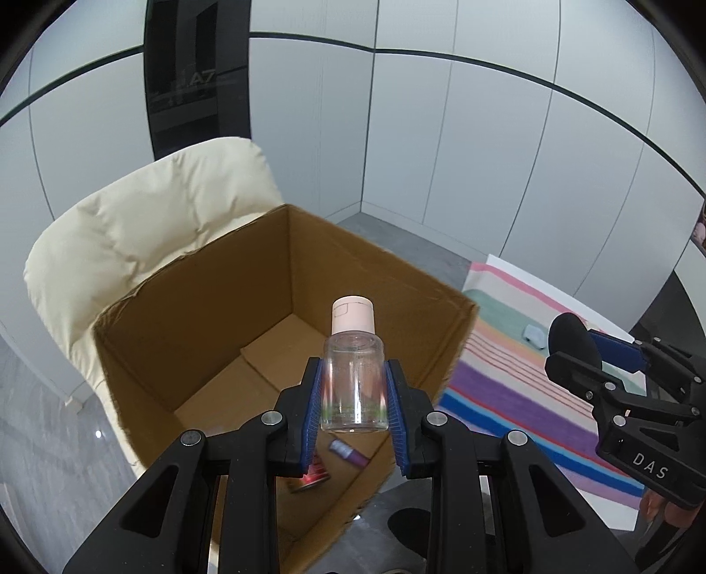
Of the two, pixel x=174, y=396 and pixel x=144, y=283, the farther is pixel x=174, y=396.
The distance from the camera to pixel x=425, y=284 minus the distance to pixel x=345, y=359 comes out to 0.164m.
Relative to the camera, pixel x=417, y=179 is deeper than pixel x=171, y=240 by 0.915m.
Relative to the camera, pixel x=422, y=315 sits at a depth of 0.304m.
Taking depth into account, pixel x=171, y=240 and pixel x=425, y=284 are 0.410m apart.
The actual distance between pixel x=144, y=283 and pixel x=417, y=179 is close to 1.367m.
